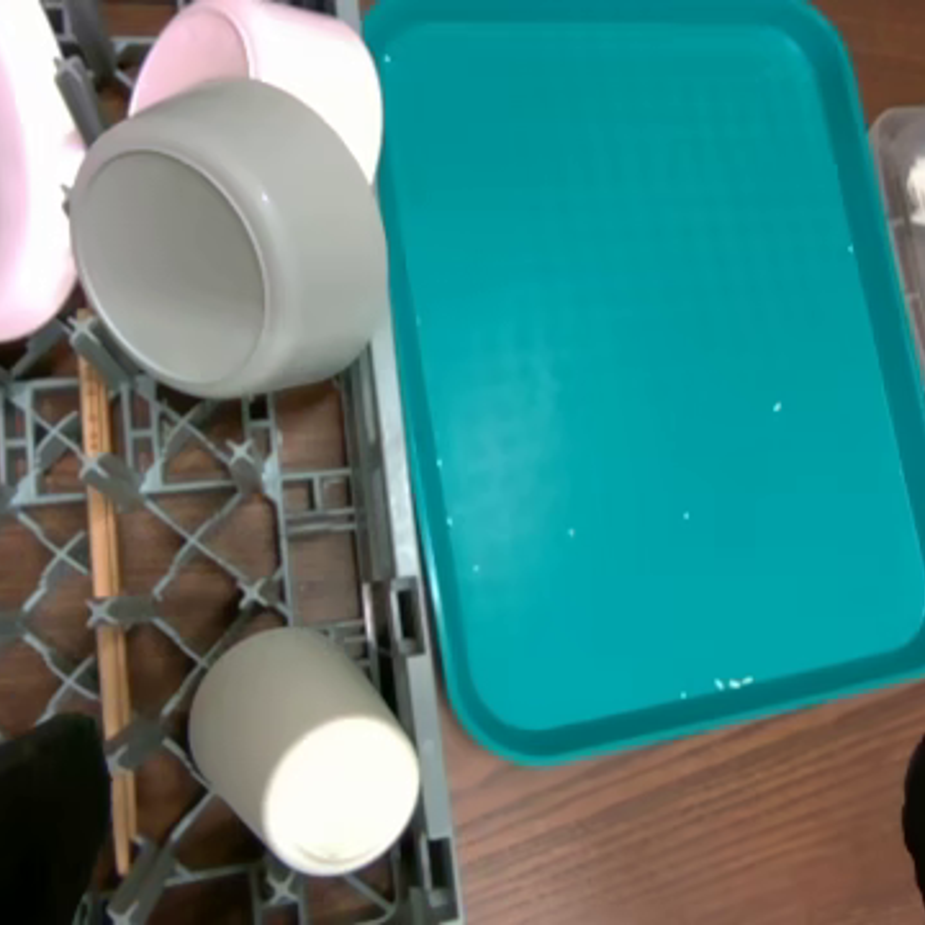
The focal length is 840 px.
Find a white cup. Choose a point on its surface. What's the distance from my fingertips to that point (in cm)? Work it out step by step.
Where the fingertips would meet: at (503, 760), depth ≈ 9.5 cm
White cup: at (307, 756), depth ≈ 28.0 cm
Forward = object depth - fingertip depth = 28.0 - 9.5 = 18.5 cm
Right of the fingertips ≈ -6.8 cm
Down from the fingertips ≈ 6.4 cm
Straight-line distance = √(forward² + right² + down²) = √(18.5² + (-6.8)² + 6.4²) = 20.7 cm
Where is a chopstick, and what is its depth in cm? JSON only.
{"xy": [93, 394], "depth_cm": 36.0}
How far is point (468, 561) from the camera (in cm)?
42.0
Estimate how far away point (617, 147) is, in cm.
47.7
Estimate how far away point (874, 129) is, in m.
0.51
